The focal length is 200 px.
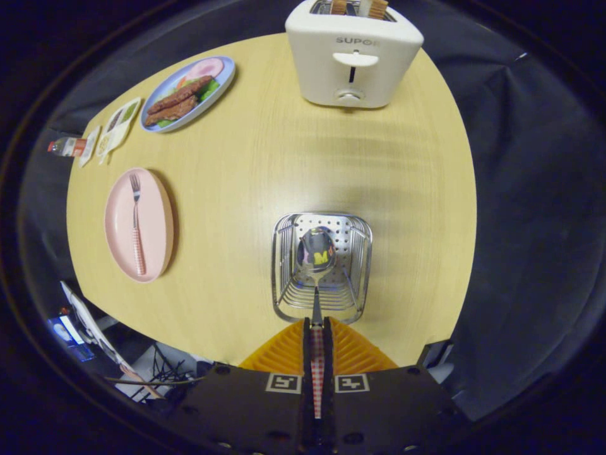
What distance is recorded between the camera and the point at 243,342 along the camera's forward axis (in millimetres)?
265

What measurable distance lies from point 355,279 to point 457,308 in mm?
190

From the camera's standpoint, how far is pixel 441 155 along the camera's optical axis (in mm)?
225

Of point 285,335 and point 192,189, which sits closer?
point 285,335

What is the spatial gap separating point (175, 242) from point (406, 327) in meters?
0.379

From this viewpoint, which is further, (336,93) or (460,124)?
(460,124)

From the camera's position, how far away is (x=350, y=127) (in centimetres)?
23.8

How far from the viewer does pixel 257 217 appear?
0.841 feet

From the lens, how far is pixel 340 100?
0.197 metres

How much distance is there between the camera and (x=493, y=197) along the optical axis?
0.380m

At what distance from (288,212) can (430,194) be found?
7.48 inches

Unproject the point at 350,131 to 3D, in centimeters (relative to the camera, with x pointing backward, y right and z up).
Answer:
(-23.8, 6.0, 14.7)

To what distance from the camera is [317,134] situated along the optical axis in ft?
0.798

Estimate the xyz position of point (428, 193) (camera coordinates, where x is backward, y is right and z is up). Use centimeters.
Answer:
(-23.0, 16.6, 5.3)

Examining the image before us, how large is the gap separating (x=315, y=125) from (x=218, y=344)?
1.376 feet

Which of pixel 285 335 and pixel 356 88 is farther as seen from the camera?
pixel 356 88

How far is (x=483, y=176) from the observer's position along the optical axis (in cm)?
38.5

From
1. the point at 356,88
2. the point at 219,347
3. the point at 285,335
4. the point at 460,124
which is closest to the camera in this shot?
the point at 285,335

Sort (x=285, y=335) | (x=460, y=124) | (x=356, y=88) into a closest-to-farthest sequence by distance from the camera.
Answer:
1. (x=285, y=335)
2. (x=356, y=88)
3. (x=460, y=124)

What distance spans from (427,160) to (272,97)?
0.251 m

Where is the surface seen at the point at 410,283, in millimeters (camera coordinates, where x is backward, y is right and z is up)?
(-234, 141, -86)

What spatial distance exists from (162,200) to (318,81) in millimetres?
269

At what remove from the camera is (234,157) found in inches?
10.14
